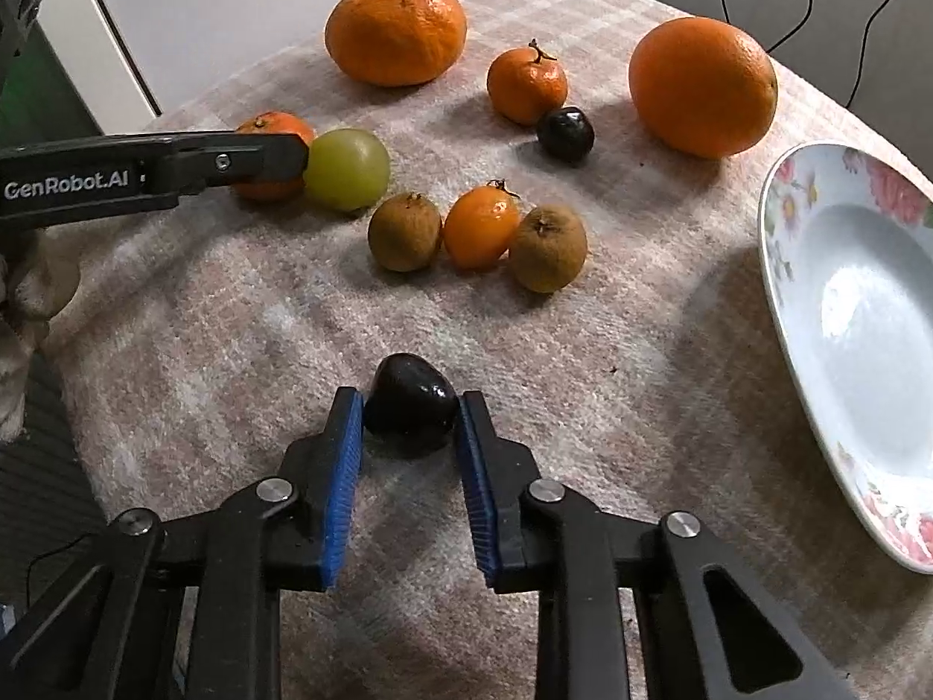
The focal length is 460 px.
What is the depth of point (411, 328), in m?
0.144
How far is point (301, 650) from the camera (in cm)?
9.2
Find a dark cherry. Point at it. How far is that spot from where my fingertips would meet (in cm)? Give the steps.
Where the fingertips would meet: pixel (406, 415), depth: about 12.9 cm
Dark cherry: pixel (410, 406), depth: about 11.4 cm
Forward = object depth - fingertip depth = 11.4 - 12.9 = -1.5 cm
Right of the fingertips: about 0.1 cm
Down from the fingertips: about -0.7 cm
Straight-line distance = sqrt(forward^2 + right^2 + down^2) = sqrt((-1.5)^2 + 0.1^2 + (-0.7)^2) = 1.7 cm
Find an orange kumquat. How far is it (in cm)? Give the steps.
Location: (479, 228)
Edge pixels: (457, 200), (507, 251)
Size in the image = sqrt((507 - 457)^2 + (251 - 200)^2) = 71 px
True size: about 2.3 cm
Distance = focal length * true size / size in the image = 460 * 2.3 / 71 = 14.9 cm
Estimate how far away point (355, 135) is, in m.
0.167
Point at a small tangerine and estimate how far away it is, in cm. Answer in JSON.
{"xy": [528, 86], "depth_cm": 18.1}
